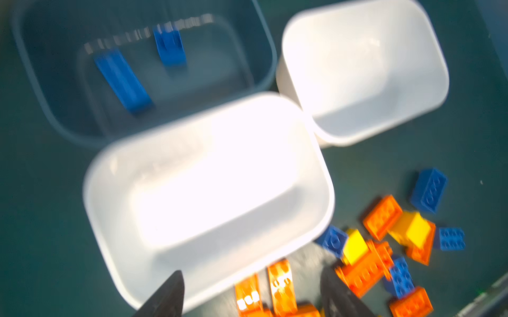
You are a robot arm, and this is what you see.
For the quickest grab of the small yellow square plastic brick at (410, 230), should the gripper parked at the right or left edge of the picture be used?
right
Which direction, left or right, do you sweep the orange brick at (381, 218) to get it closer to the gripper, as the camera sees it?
left
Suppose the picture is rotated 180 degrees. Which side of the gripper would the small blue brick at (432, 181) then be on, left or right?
left
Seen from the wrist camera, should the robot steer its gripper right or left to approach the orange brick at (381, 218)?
right
